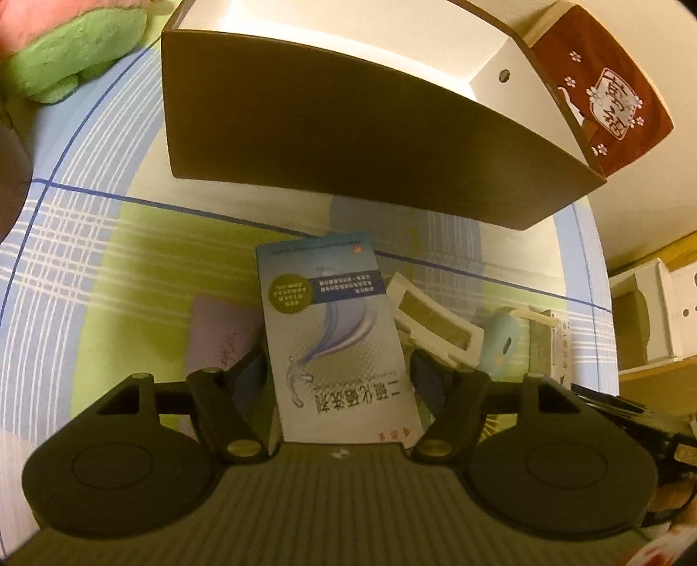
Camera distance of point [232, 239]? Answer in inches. About 8.0 in
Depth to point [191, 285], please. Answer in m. About 0.185 m
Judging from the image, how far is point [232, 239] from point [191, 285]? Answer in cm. About 4.1 cm
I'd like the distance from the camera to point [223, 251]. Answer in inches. About 7.8 in
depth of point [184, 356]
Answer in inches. About 6.7 in
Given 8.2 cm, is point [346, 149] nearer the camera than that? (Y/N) N
